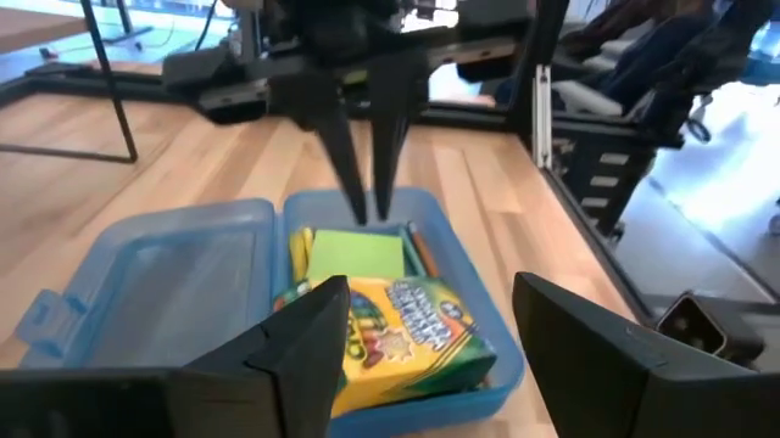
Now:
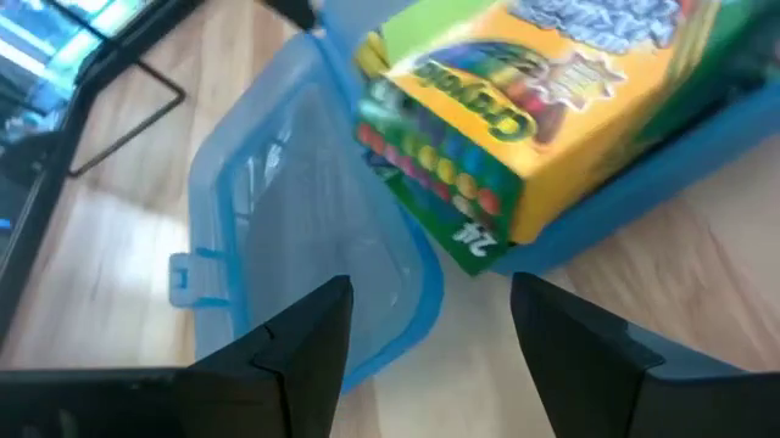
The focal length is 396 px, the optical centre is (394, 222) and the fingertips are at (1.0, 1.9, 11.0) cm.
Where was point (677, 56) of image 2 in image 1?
[438, 358]
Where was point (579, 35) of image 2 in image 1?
[406, 322]
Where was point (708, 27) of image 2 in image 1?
[455, 353]
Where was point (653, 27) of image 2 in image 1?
[436, 338]
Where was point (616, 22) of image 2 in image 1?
[424, 326]
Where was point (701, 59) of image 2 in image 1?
[445, 366]
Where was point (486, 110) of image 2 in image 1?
[349, 335]
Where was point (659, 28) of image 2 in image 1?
[438, 341]
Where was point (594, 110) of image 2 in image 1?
[393, 364]
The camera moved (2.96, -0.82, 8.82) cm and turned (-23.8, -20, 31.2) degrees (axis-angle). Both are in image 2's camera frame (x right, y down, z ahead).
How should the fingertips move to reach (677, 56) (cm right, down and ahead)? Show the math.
In image 1: (438, 358)
Lens distortion: small
Corrected for the turn = (438, 358) rotated by (23.8, 20, -31.2) degrees = (607, 115)
Disparity in x = 607 − 677 = -70 px
Pixels from centre = 607 − 394 = 213 px
Depth = (focal length × move right − pixels from centre × move ahead) ÷ disparity = (396 × 2.96 − 213 × 8.82) ÷ (-70) = (1172.16 − 1878.66) ÷ (-70) = -706.5 ÷ (-70) = 10.1 cm
Right of the camera = (x − centre x) × depth ÷ focal length = (677 − 394) × 10.1 ÷ 396 = 7.2 cm
Down from the camera = (y − centre y) × depth ÷ focal length = (56 − 222) × 10.1 ÷ 396 = -4.2 cm
Offset = (right, down, depth) − fingertips = (7.2, -4.2, 10.1) − (1.0, 1.9, 11.0) = (6.2, -6.1, -0.9) cm
Would the fingertips close on that exact spot? no
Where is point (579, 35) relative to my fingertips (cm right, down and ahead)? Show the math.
In image 1: (406, 322)
Lens distortion: small
Corrected for the turn = (406, 322) rotated by (23.8, 20, -31.2) degrees = (555, 100)
Disparity in y = 100 − 35 = 65 px
Pixels from centre = 100 − 222 = -122 px
Depth = (focal length × move down − pixels from centre × move ahead) ÷ disparity = (396 × (-0.82) − (-122) × 8.82) ÷ 65 = (-324.72 − (-1076.04)) ÷ 65 = 751.32 ÷ 65 = 11.6 cm
Right of the camera = (x − centre x) × depth ÷ focal length = (579 − 394) × 11.6 ÷ 396 = 5.4 cm
Down from the camera = (y − centre y) × depth ÷ focal length = (35 − 222) × 11.6 ÷ 396 = -5.5 cm
Offset = (right, down, depth) − fingertips = (5.4, -5.5, 11.6) − (1.0, 1.9, 11.0) = (4.4, -7.4, 0.6) cm
Would the fingertips close on that exact spot? no
